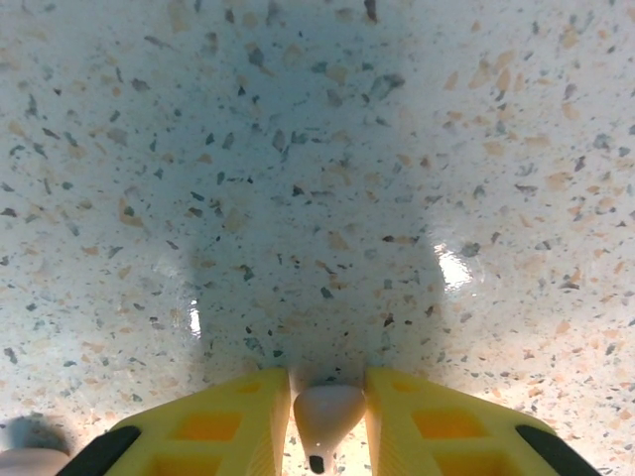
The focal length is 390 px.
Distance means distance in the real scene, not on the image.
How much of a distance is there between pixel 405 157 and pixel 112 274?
0.06 metres

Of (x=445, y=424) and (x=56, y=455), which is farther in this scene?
(x=56, y=455)

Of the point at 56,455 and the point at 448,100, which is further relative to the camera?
the point at 56,455

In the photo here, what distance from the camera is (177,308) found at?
3.28 inches

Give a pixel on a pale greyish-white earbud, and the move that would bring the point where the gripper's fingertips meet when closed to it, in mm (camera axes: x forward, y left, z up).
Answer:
(326, 412), offset (-8, 0, -3)

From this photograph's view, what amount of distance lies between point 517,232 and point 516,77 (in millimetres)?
29

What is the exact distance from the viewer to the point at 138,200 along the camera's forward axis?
0.242ft

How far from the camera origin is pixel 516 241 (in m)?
0.08

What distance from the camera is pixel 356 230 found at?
7.7 centimetres

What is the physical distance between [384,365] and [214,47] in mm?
74

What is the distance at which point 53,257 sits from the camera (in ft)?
0.26

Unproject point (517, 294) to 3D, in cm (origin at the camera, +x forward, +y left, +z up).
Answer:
(8.3, -4.3, -1.1)

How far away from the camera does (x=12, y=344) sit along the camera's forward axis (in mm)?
86

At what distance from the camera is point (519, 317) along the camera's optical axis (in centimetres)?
8.6

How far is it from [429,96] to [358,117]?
13mm

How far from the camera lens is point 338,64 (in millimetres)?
65

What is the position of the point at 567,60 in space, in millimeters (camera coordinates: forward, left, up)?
(66, -42, 31)
